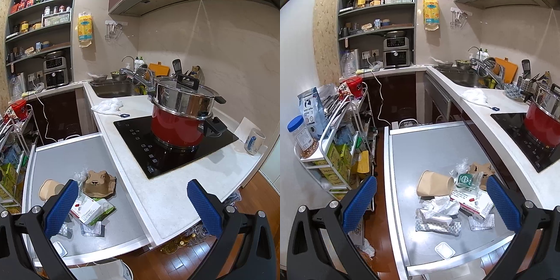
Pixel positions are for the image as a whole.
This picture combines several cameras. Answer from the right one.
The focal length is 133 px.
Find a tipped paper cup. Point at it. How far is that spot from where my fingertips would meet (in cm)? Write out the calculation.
Where the fingertips would meet: at (430, 175), depth: about 13.1 cm
Tipped paper cup: at (434, 184), depth: about 34.0 cm
Forward = object depth - fingertip depth = 34.0 - 13.1 = 20.9 cm
Right of the fingertips: about 1.1 cm
Down from the fingertips: about 8.2 cm
Distance = sqrt(forward^2 + right^2 + down^2) = sqrt(20.9^2 + 1.1^2 + 8.2^2) = 22.5 cm
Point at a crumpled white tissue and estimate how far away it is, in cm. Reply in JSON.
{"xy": [442, 207], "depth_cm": 28.7}
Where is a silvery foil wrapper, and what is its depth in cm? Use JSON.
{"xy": [437, 225], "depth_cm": 27.7}
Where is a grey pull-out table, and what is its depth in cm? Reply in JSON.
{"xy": [424, 146], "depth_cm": 51.6}
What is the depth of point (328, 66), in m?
0.718
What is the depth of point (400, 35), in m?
0.944
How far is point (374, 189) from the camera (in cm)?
10.1
